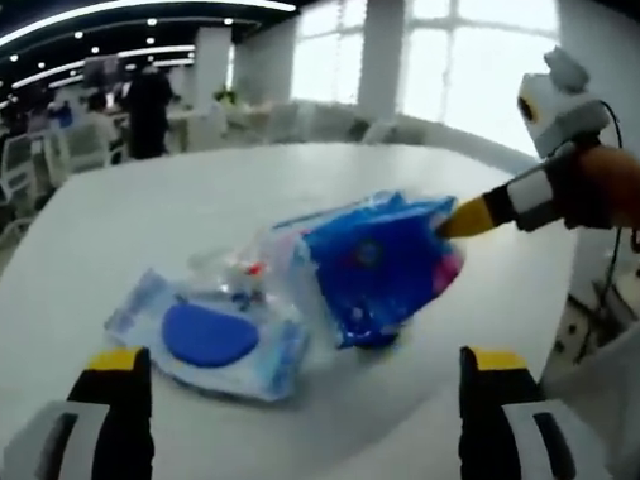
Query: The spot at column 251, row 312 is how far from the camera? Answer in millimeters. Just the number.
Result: 288
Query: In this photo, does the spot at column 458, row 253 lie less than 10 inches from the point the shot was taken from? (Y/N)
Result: Y.
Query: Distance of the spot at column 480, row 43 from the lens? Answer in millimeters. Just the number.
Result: 1618
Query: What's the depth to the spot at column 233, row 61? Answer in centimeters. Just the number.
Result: 520.7
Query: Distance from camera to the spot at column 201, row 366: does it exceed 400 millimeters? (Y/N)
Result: N.
